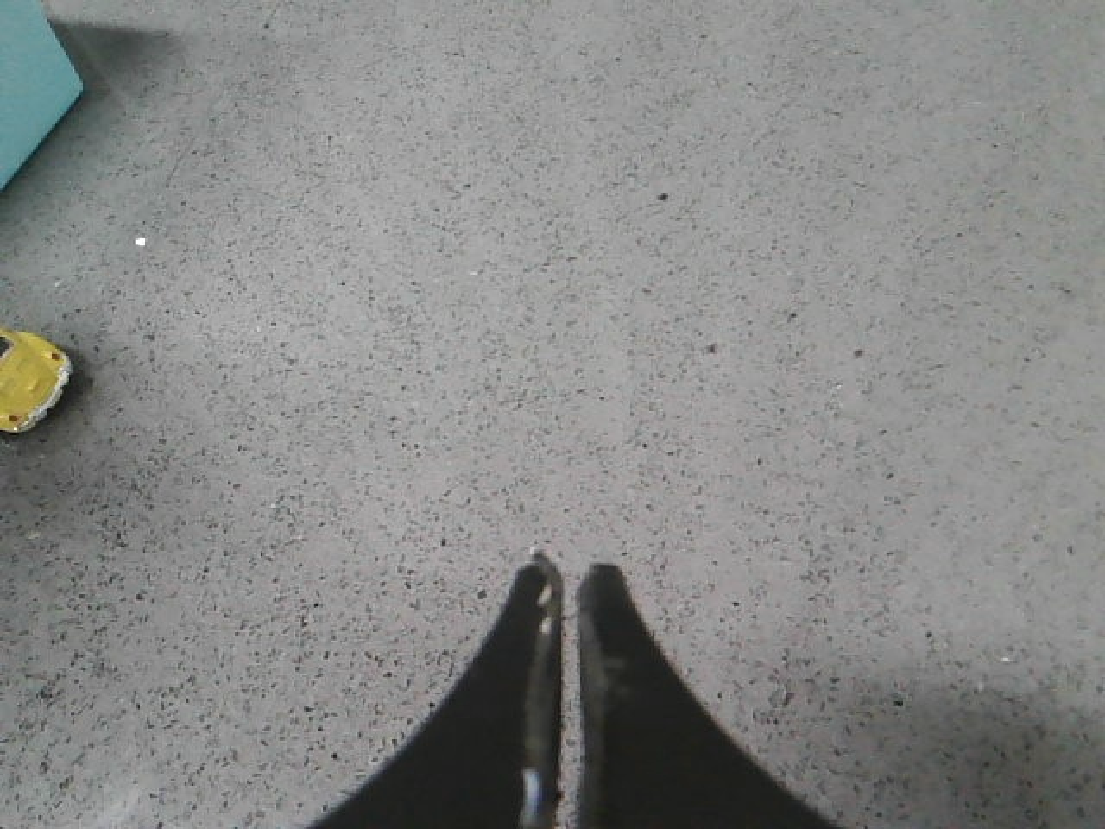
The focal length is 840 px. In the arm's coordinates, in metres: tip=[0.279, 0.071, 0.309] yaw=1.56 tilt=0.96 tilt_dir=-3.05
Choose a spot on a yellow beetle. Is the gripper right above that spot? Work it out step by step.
Yellow beetle: at (37, 370)
Where the gripper would land: (652, 821)
Gap right in the image ~ -0.255 m
Gap up in the image ~ 0.188 m
Image right, in the arm's axes = (cos(yaw), sin(yaw)) = (cos(1.56), sin(1.56)) = (0.011, 1.000)
Image up, in the arm's axes = (-sin(yaw), cos(yaw)) = (-1.000, 0.011)
Move = gap right * image right + gap up * image up = -0.255 * (0.011, 1.000) + 0.188 * (-1.000, 0.011) = (-0.191, -0.253) m
Goal = tip + move = (0.279, 0.071) + (-0.191, -0.253) = (0.088, -0.182) m
Length of the move = sqrt((-0.191)**2 + (-0.253)**2) = 0.317 m
Lined up (within 0.02 m)? 0.317 >= 0.02, so no
